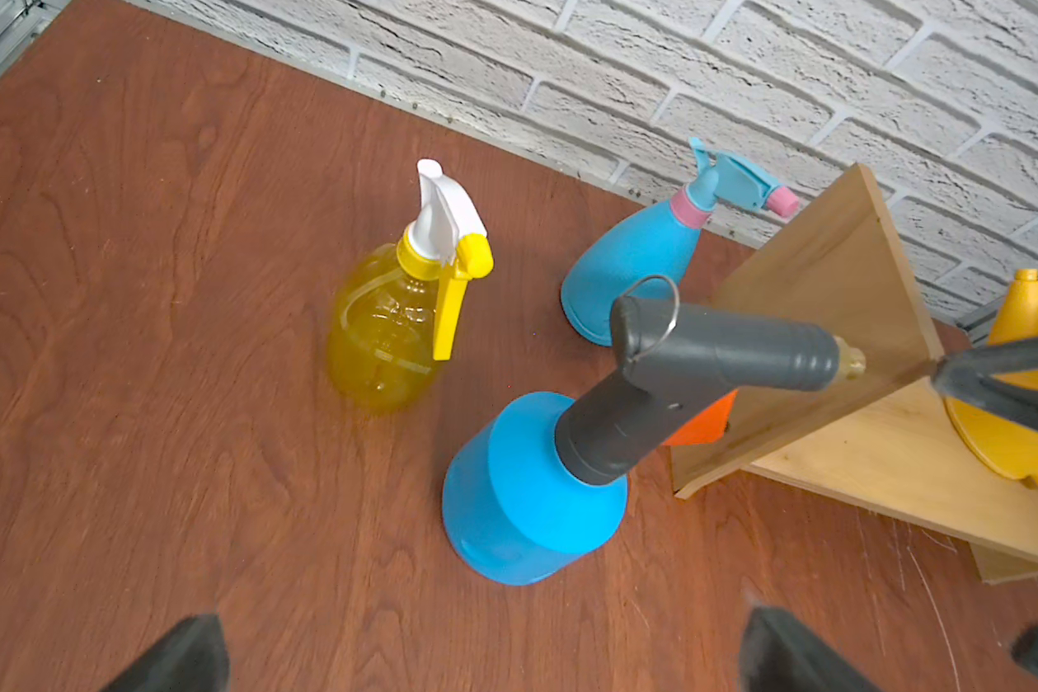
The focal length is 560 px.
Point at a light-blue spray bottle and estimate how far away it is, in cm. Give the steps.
Location: (652, 242)
Edges: (562, 304), (757, 166)
Apparent size = √((757 − 562)² + (304 − 166)²) = 239 px
Physical size ≈ 19.3 cm
Distance = focal length × physical size ÷ apparent size = 560 × 19.3 ÷ 239 = 45.2 cm
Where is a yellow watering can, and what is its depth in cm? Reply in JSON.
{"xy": [1009, 448], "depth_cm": 48.5}
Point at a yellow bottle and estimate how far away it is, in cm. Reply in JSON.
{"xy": [399, 299], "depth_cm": 33.3}
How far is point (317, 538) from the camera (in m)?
0.35
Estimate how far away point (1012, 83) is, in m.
0.54
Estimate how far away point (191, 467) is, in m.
0.34
